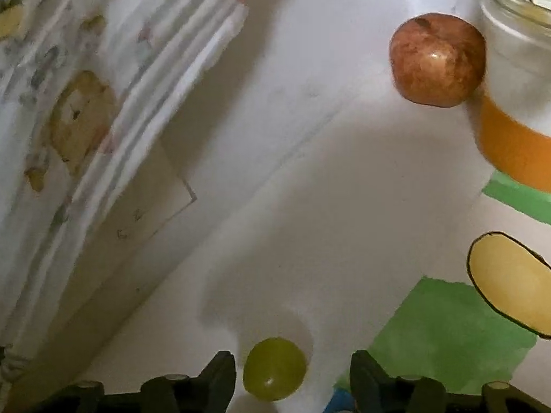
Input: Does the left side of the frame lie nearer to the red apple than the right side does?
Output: no
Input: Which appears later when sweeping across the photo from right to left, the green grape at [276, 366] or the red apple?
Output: the green grape
